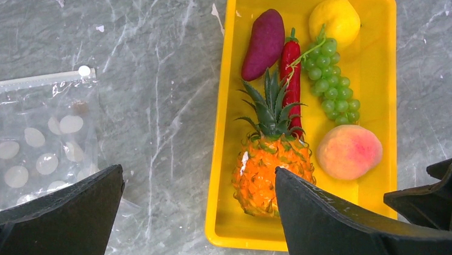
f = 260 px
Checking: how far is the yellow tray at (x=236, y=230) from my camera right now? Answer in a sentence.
The depth is 35.0 centimeters.

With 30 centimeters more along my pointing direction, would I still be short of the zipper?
No

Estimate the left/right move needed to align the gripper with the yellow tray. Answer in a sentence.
My estimate is 4.3 centimeters right.

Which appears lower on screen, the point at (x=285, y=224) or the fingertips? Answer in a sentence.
The point at (x=285, y=224) is lower in the photo.

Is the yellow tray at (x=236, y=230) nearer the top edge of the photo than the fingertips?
No.

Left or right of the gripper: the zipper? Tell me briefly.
Left, no doubt.

